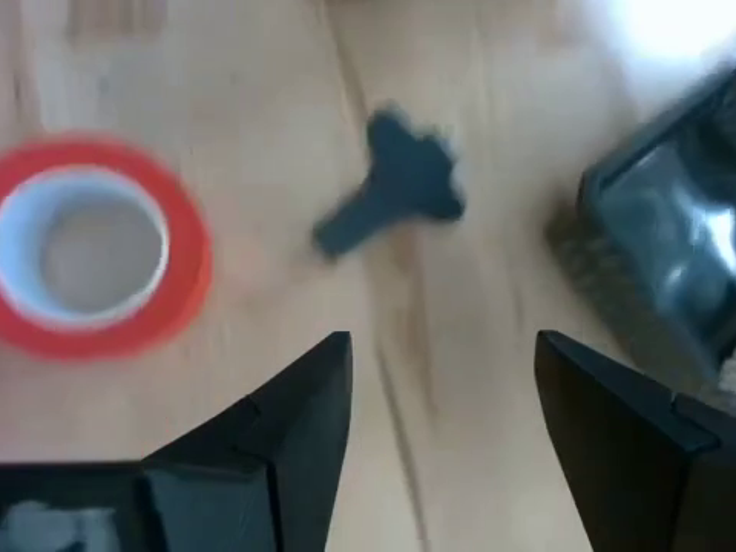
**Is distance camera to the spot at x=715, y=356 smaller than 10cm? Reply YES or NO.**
NO

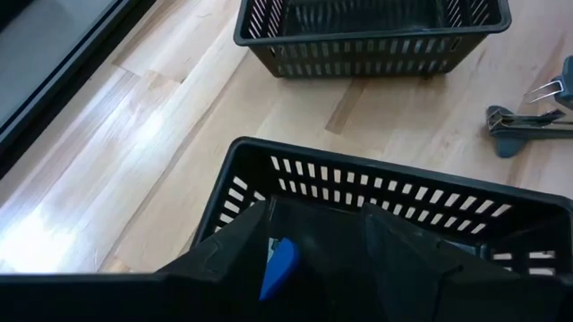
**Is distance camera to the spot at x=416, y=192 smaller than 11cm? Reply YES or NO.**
NO

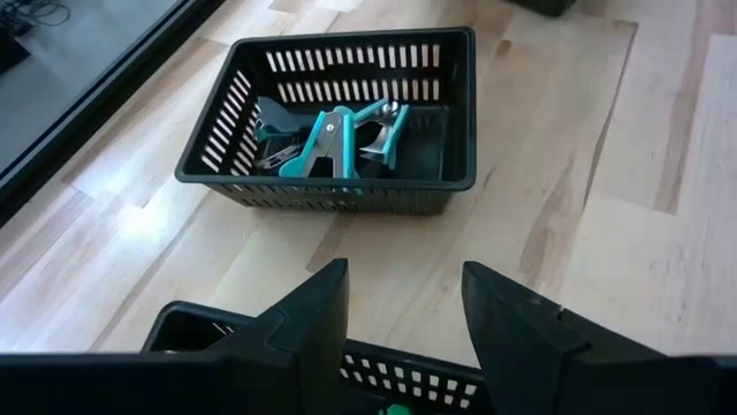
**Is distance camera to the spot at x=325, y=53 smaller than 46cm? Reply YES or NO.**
YES

